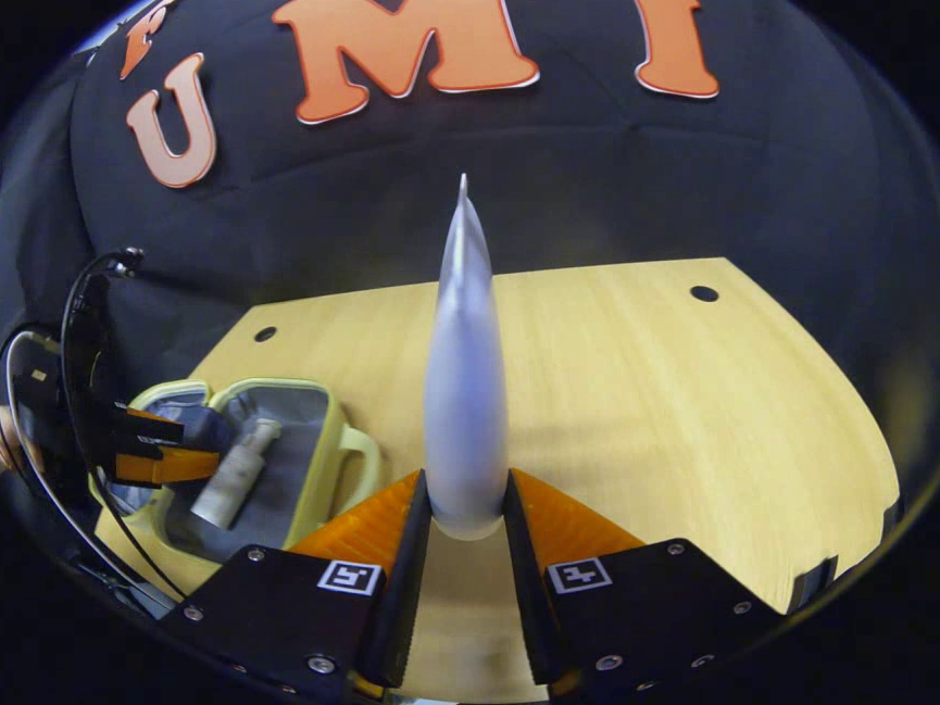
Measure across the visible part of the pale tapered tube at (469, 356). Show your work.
Actual span ≈ 2.4 cm
Edge pixels: (429, 357), (502, 356)
Span in the image = sqrt((502 - 429)^2 + (357 - 356)^2) = 73 px
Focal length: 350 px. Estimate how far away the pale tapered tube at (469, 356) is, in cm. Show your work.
Depth = focal length * actual span / span in the image = 350 * 2.4 / 73 = 11.5 cm
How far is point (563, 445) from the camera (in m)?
0.330
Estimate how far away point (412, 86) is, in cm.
37.1
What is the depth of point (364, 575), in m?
0.064
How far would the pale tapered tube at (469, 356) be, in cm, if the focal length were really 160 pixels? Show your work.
Depth = focal length * actual span / span in the image = 160 * 2.4 / 73 = 5.3 cm
